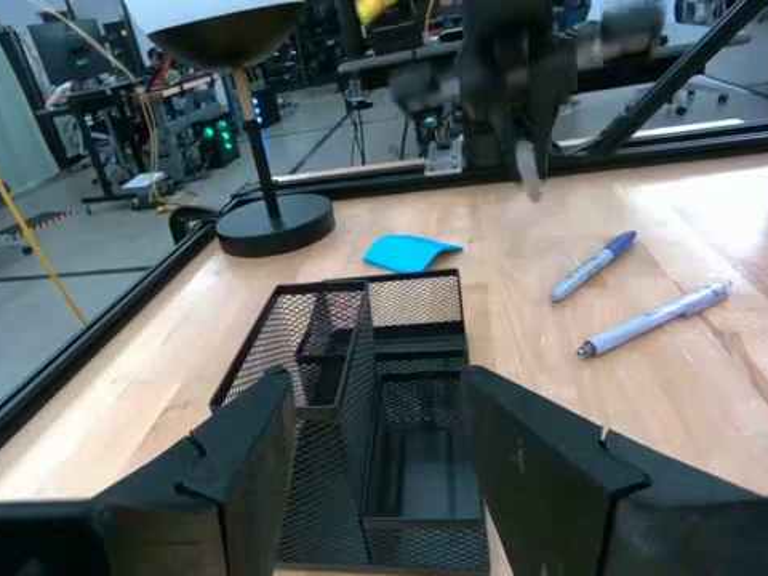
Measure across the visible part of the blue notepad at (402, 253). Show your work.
Real span ≈ 8.6 cm
Opposite edges: (364, 253), (445, 253)
Apparent span = 445 − 364 = 81 px
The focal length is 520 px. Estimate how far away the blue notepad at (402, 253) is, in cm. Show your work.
Depth = focal length × real span / apparent span = 520 × 8.6 / 81 = 55.2 cm
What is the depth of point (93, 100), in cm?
453.7
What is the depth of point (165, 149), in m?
4.95
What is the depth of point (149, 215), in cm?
440.7
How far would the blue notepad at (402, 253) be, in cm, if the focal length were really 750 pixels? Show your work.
Depth = focal length × real span / apparent span = 750 × 8.6 / 81 = 79.6 cm
